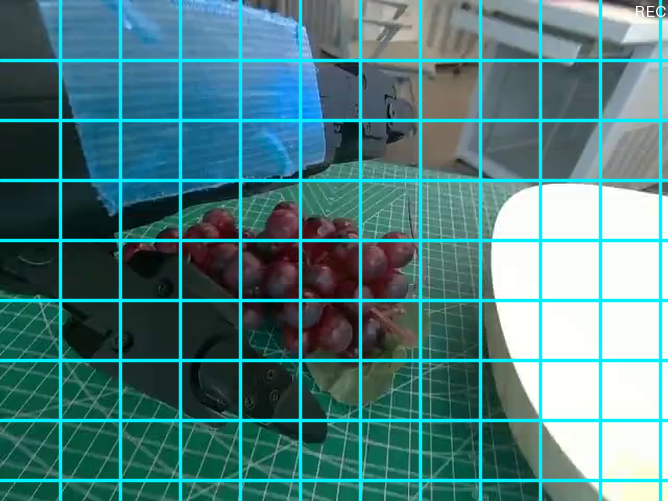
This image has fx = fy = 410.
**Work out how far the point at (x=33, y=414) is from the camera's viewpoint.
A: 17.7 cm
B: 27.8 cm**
A

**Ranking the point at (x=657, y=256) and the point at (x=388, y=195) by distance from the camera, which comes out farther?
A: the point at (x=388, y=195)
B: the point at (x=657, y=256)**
A

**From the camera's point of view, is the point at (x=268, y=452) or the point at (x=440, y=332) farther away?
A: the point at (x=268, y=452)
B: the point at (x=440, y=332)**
B

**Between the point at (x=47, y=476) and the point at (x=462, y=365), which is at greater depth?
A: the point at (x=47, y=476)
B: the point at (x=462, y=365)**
B

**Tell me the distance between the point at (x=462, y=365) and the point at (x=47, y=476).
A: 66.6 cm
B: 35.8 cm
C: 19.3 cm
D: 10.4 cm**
C

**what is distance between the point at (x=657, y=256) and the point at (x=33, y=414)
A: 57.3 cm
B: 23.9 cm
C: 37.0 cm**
C

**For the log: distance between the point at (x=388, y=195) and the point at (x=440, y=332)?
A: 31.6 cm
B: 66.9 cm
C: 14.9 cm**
C

